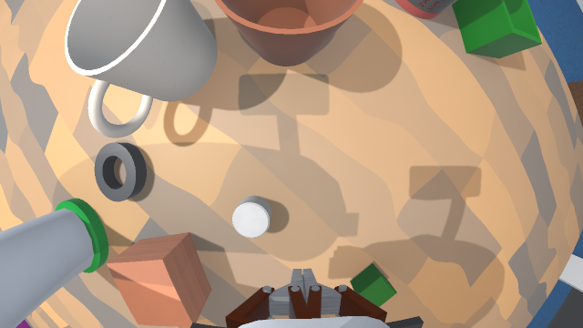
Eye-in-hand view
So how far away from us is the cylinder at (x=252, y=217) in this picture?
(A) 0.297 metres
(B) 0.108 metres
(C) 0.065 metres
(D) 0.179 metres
D
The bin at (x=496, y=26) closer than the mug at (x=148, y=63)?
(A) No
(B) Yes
A
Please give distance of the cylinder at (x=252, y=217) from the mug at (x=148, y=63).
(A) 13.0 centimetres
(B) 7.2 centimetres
A
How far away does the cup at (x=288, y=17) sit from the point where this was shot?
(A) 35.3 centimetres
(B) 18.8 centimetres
B
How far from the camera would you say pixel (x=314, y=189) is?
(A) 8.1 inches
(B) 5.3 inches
A
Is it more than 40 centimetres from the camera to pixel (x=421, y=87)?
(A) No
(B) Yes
A
